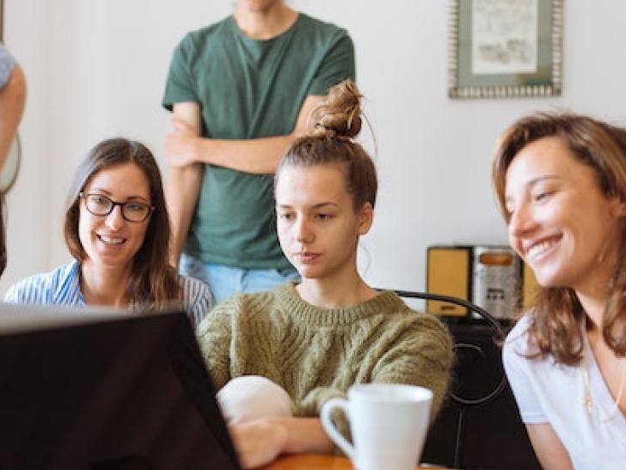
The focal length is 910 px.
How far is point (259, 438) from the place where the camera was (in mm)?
1126

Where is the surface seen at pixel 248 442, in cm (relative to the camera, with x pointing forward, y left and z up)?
(111, 8, -25)

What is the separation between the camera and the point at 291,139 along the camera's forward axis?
226 cm

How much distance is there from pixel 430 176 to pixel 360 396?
95.6 inches

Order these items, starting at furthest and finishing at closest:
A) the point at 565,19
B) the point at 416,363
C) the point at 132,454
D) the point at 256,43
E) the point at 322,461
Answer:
the point at 565,19
the point at 256,43
the point at 416,363
the point at 322,461
the point at 132,454

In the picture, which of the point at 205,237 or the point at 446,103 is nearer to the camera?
the point at 205,237

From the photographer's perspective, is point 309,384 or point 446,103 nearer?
point 309,384

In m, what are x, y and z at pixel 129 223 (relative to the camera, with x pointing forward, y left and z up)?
(1.92, 0.39, 0.02)

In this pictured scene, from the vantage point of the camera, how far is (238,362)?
1.52 meters

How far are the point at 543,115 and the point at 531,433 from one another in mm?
500

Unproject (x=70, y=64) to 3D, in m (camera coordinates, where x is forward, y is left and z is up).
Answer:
(3.61, 0.97, 0.68)

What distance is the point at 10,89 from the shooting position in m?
2.44

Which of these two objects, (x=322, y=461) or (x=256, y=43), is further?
(x=256, y=43)

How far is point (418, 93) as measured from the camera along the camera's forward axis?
326 cm

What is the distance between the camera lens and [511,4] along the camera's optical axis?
10.3ft

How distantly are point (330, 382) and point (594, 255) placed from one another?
48 centimetres

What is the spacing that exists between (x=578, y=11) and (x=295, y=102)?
4.18 feet

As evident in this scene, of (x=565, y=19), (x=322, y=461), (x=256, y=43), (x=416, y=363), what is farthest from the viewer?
(x=565, y=19)

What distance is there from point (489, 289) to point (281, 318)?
143 cm

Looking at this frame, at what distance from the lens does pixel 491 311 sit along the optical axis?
287 cm

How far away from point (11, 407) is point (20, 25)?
9.64ft

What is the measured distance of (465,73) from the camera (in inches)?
126

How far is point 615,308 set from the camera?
1270 mm
